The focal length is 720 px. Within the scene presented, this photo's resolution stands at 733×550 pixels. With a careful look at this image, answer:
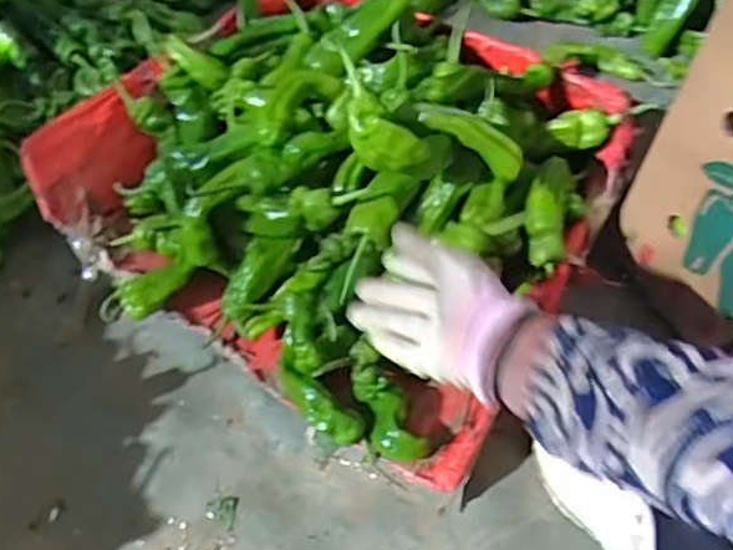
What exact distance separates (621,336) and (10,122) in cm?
81.0

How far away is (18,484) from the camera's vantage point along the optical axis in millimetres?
721

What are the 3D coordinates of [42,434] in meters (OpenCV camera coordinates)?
(-0.344, 0.170, 0.756)

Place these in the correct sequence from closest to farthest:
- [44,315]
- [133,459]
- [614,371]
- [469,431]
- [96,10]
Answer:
[614,371] < [469,431] < [133,459] < [44,315] < [96,10]

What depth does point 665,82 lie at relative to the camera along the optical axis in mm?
1046

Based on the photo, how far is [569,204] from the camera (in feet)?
2.496

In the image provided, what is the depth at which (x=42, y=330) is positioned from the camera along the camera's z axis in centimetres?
83.3

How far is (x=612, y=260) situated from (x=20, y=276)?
0.715 meters

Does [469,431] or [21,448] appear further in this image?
[21,448]

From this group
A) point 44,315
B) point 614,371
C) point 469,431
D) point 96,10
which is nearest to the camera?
point 614,371

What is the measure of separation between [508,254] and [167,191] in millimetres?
358

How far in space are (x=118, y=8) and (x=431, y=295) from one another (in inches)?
28.90

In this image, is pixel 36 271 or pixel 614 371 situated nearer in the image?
pixel 614 371

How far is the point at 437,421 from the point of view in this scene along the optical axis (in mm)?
724

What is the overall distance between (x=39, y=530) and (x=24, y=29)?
2.334 ft

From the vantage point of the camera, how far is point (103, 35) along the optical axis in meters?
1.060

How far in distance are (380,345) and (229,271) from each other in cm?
27.4

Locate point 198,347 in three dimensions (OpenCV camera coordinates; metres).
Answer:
(-0.188, 0.082, 0.805)

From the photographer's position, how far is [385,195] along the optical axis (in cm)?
71.6

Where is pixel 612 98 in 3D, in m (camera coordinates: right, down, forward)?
(0.264, -0.188, 0.792)

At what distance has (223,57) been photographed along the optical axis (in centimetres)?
87.4

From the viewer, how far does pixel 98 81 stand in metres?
1.003

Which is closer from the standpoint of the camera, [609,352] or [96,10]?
[609,352]
